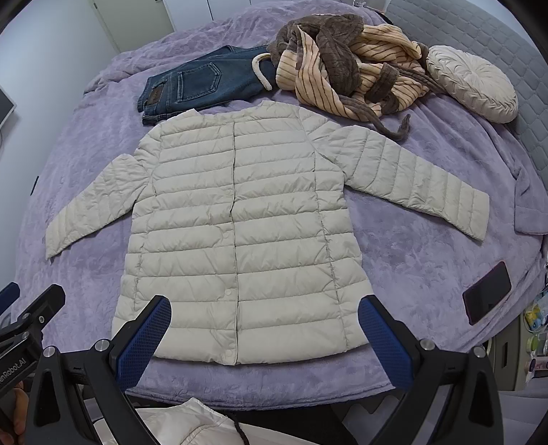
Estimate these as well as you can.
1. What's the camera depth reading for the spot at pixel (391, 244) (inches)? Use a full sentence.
Relative to the camera, the spot at pixel (391, 244) sits at a depth of 13.9 inches.
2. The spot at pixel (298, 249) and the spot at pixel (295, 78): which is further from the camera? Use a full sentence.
Comparing the spot at pixel (295, 78) and the spot at pixel (298, 249), the more distant object is the spot at pixel (295, 78).
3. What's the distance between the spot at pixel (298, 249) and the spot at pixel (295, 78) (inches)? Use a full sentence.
Going straight from the spot at pixel (298, 249) to the spot at pixel (295, 78) covers 17.2 inches.
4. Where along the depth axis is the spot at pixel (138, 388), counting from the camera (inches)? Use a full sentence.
From the look of it, the spot at pixel (138, 388) is 9.6 inches from the camera.
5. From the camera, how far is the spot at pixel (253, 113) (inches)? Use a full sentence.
From the look of it, the spot at pixel (253, 113) is 18.3 inches from the camera.
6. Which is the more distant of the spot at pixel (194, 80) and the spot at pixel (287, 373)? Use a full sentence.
Of the spot at pixel (194, 80) and the spot at pixel (287, 373), the one with the larger depth is the spot at pixel (194, 80).
